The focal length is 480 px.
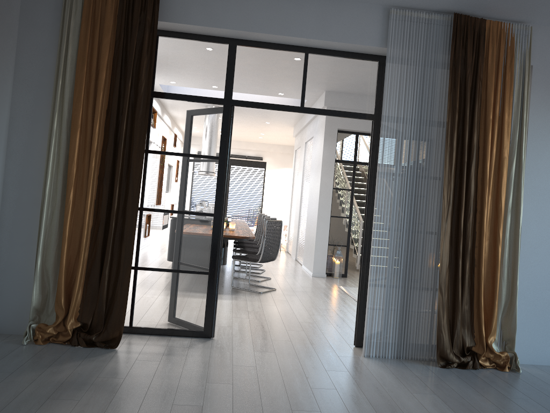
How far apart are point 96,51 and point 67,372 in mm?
2477

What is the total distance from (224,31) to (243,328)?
2788 mm

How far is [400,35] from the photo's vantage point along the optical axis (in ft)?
13.8

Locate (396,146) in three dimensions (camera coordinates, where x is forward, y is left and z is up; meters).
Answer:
(4.16, -1.06, 0.41)

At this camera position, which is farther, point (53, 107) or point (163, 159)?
point (163, 159)

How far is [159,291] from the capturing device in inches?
166

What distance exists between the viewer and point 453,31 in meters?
4.15

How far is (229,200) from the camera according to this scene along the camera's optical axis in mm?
17153

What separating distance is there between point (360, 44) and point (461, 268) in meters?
2.12

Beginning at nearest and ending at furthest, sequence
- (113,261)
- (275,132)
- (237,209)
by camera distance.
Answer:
(113,261) → (275,132) → (237,209)

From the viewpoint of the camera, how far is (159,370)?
3373mm

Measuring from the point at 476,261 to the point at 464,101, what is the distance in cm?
140

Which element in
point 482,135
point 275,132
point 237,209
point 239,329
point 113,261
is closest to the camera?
point 113,261

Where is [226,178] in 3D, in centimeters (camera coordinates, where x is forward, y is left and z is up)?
(427, 44, 14)

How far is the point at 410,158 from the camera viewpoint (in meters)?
4.17

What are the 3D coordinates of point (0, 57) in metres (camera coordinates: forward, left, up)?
(3.69, 2.13, 1.05)

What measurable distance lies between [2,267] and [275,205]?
520 inches

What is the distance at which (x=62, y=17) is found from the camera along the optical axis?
155 inches

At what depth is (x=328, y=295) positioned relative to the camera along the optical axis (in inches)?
270

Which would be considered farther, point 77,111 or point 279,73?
point 279,73

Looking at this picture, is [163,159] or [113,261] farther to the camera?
[163,159]

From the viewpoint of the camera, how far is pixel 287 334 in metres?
4.61

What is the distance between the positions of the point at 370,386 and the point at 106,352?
2006 mm
